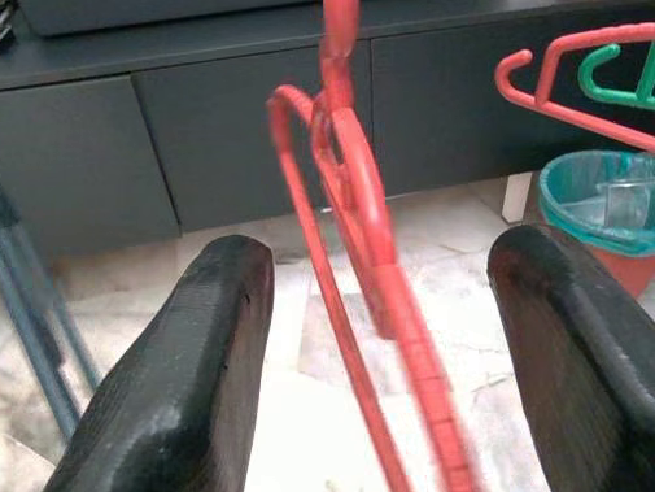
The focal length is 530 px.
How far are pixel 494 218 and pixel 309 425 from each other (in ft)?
2.175

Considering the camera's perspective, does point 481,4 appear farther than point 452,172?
No

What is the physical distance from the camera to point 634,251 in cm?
81.7

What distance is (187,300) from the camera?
0.236ft

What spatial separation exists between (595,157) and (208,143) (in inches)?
28.23

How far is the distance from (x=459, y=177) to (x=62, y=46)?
0.723 m

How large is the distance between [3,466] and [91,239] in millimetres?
393

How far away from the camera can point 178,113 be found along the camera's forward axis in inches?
32.58

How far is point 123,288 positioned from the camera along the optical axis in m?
1.140

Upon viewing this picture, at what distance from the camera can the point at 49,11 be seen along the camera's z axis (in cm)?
83.4

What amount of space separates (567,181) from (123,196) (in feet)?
2.654

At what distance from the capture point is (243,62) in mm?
795

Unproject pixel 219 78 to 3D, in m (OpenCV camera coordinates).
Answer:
(-0.165, -0.257, 0.804)

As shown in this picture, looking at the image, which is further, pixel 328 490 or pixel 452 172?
pixel 452 172

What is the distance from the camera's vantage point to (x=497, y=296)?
0.100 metres

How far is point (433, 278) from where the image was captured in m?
1.126

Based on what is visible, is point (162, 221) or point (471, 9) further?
point (162, 221)

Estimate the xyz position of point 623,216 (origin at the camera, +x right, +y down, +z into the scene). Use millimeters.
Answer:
(506, -51, 880)

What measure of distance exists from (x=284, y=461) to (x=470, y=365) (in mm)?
367

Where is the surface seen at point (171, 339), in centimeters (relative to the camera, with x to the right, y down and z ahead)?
(-1.9, 1.1, 6.5)

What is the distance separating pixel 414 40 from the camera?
0.819 metres
